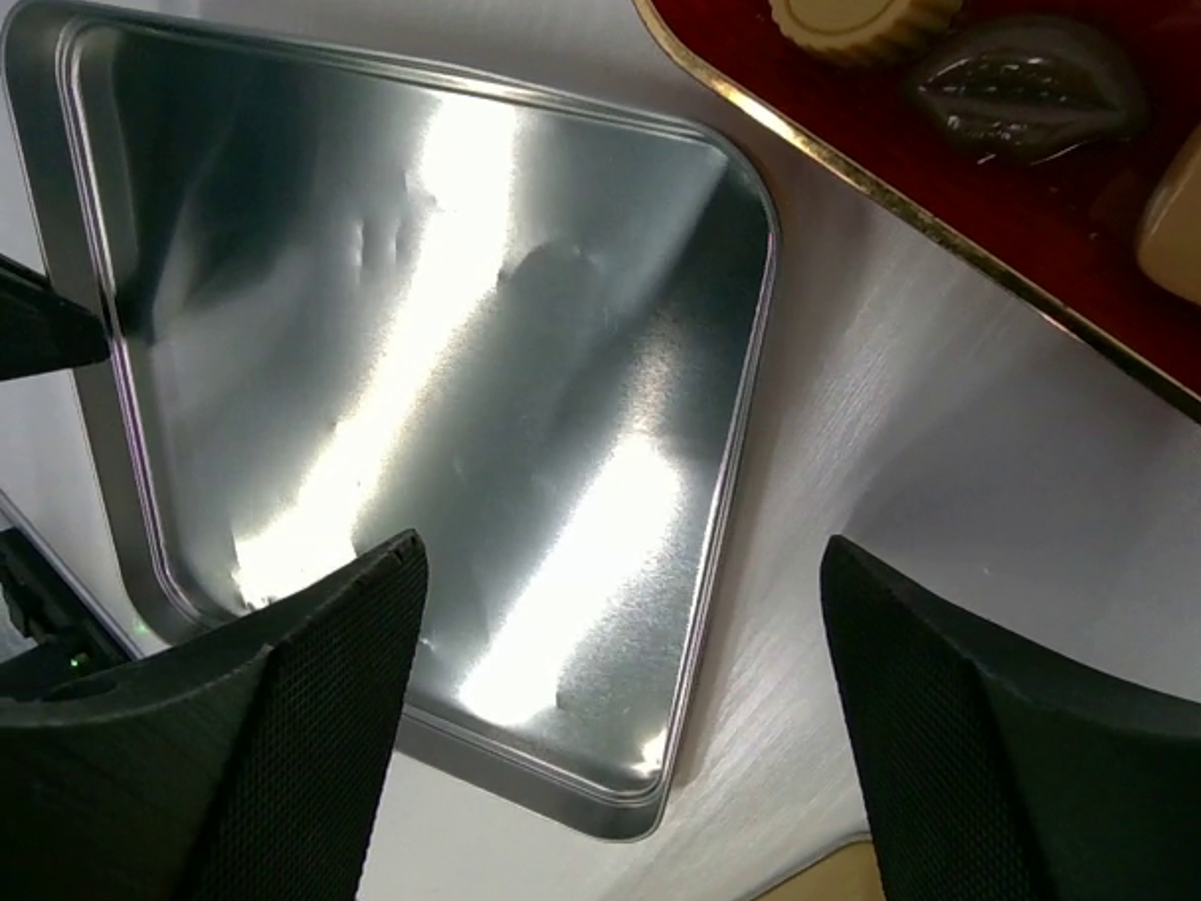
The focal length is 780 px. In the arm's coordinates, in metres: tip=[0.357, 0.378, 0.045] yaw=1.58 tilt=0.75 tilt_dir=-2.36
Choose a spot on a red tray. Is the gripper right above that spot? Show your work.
Red tray: pixel (1049, 228)
Going straight down, the gripper lands at: (689, 500)
Gap right in the image ≈ 0.063 m
Gap up in the image ≈ 0.061 m
Image right, in the arm's axes = (cos(yaw), sin(yaw)) = (cos(1.58), sin(1.58)) = (-0.009, 1.000)
Image up, in the arm's axes = (-sin(yaw), cos(yaw)) = (-1.000, -0.009)
Move = gap right × image right + gap up × image up = 0.063 × (-0.009, 1.000) + 0.061 × (-1.000, -0.009) = (-0.062, 0.062) m
New position = tip + move = (0.357, 0.378) + (-0.062, 0.062) = (0.295, 0.440) m
Length of the move = √((-0.062)² + 0.062²) = 0.088 m
Lined up (within 0.02 m)? 0.088 ≥ 0.02, so no
